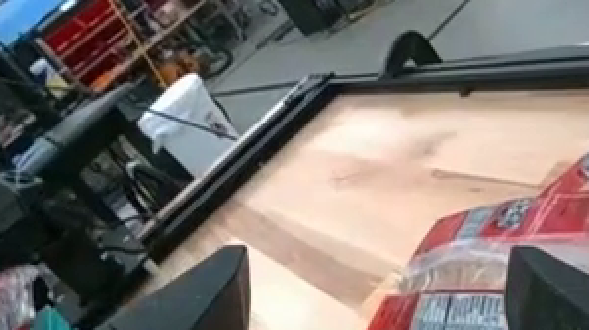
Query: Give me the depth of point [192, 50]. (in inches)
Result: 203.1 in
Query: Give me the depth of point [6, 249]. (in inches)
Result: 27.1 in
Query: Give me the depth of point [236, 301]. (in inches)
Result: 3.7 in
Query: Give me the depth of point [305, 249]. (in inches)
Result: 20.9 in
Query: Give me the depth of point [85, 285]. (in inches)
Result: 27.9 in
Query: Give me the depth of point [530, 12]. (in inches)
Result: 114.8 in
